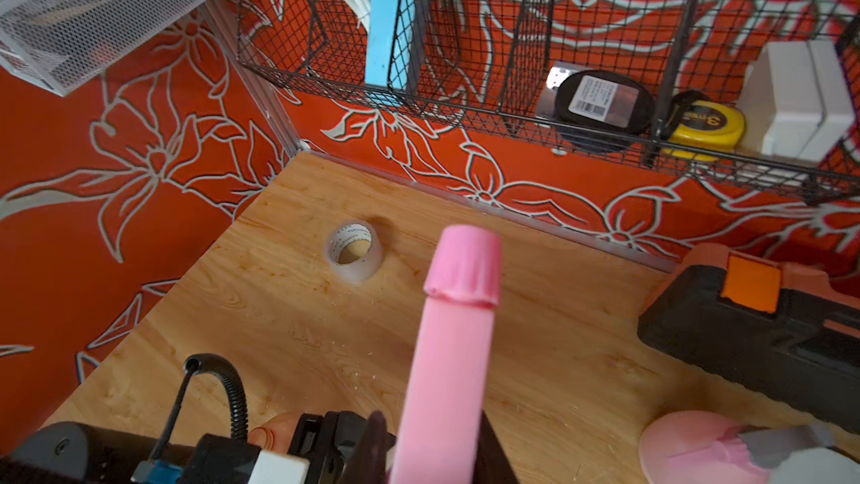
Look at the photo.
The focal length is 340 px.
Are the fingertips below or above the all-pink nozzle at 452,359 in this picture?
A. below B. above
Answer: A
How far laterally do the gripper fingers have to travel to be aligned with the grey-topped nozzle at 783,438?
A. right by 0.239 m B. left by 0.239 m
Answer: A
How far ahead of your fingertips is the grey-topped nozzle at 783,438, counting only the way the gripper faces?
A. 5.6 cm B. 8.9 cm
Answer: B
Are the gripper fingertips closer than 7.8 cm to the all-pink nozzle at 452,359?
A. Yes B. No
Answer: A
